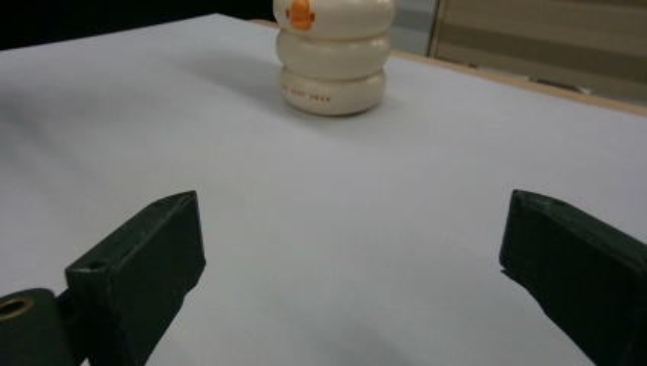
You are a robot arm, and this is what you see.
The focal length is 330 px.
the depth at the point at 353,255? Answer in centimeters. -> About 18 cm from the camera.
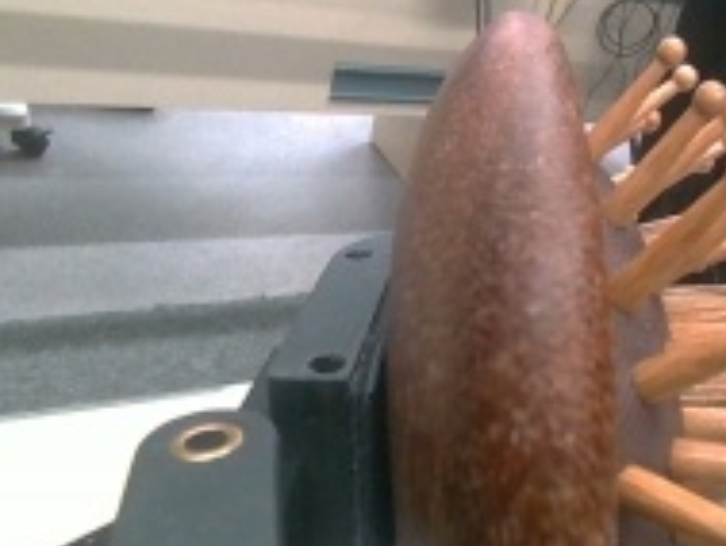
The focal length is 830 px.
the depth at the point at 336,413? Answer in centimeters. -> About 8 cm from the camera.
